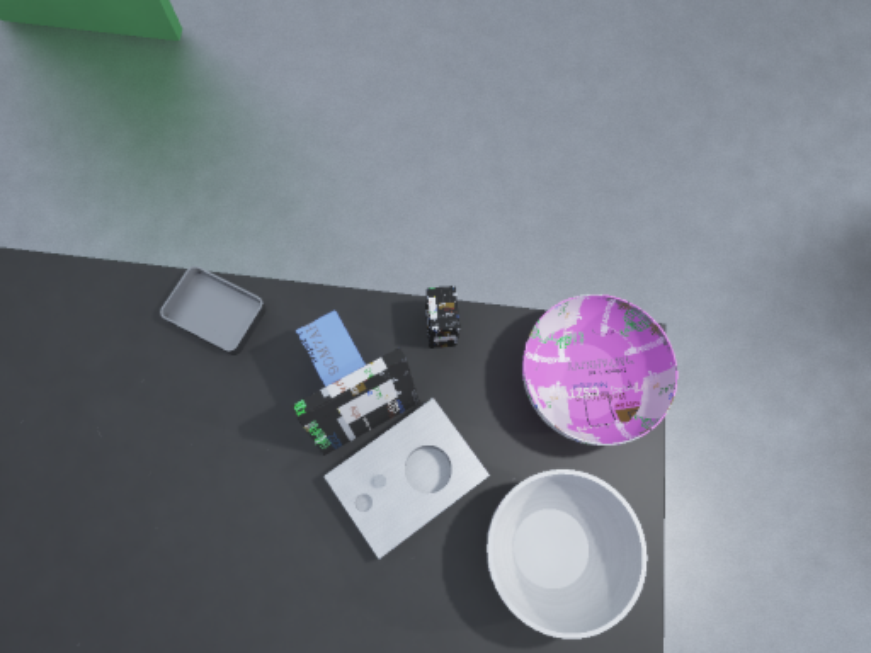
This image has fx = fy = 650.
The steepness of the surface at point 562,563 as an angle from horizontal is 0°.
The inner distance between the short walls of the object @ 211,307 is 9.0 cm.
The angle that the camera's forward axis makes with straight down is 17°.
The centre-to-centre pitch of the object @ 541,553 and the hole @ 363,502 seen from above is 19.4 cm.
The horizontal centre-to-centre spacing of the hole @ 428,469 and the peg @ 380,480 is 4.9 cm.
